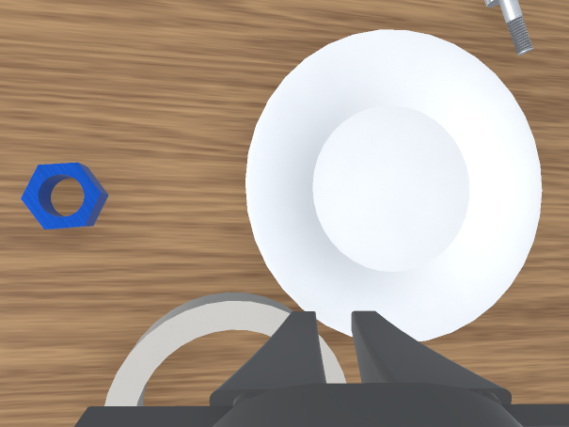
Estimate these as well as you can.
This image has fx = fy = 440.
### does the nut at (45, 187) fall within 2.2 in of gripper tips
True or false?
false

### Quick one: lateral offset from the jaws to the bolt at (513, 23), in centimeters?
right 9.5 cm

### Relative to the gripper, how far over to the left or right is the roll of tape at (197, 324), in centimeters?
left 5.0 cm

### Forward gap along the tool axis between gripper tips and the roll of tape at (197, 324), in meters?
0.048 m

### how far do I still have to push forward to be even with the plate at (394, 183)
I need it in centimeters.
9.7 cm

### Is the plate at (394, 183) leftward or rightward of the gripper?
right

